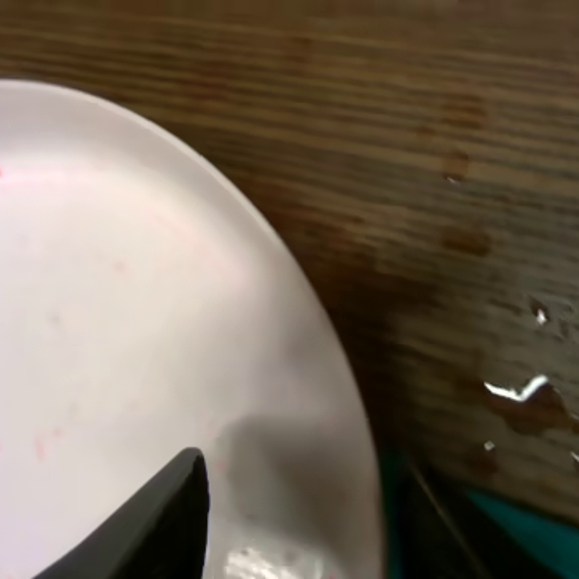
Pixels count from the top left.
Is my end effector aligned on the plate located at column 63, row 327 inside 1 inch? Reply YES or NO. NO
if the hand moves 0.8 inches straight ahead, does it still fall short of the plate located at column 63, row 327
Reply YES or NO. YES
